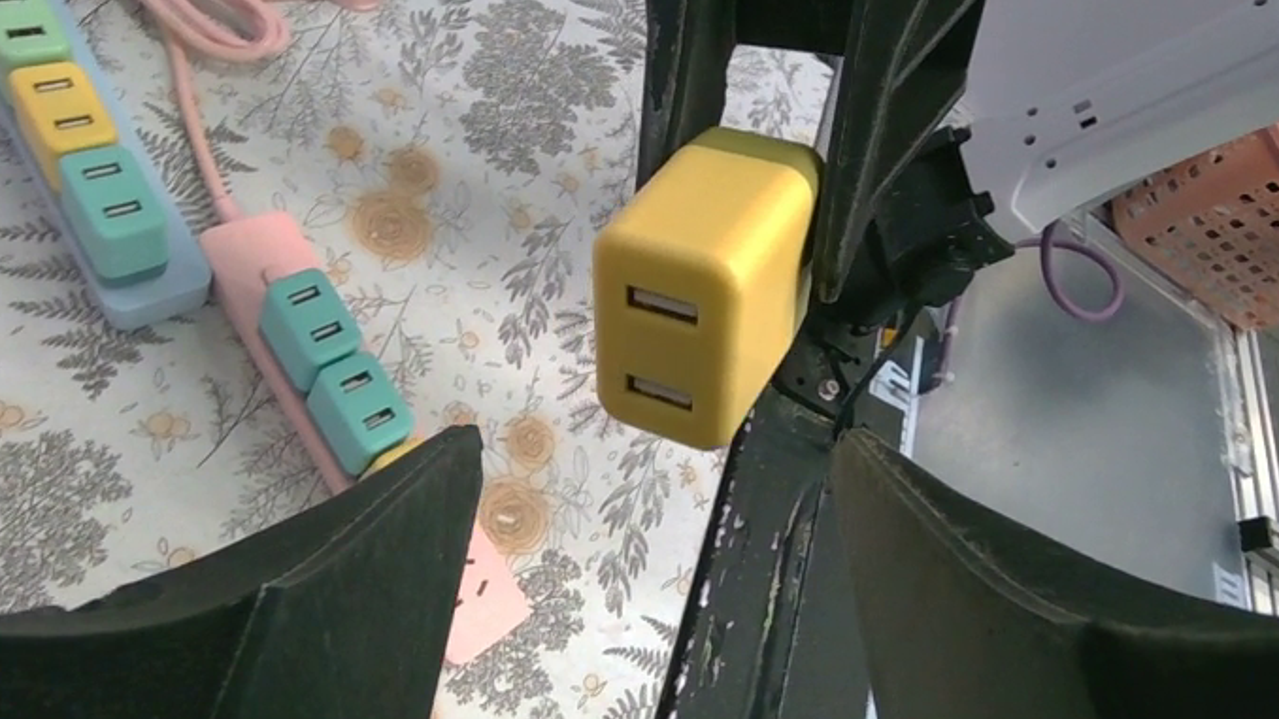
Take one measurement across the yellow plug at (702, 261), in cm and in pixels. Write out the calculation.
Real size: about 5.5 cm
Edge pixels: (683, 442), (716, 129)
Apparent size = sqrt((716 - 683)^2 + (442 - 129)^2) = 315 px
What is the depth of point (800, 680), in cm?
45.2
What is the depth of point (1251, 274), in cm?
82.4
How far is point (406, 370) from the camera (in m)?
0.420
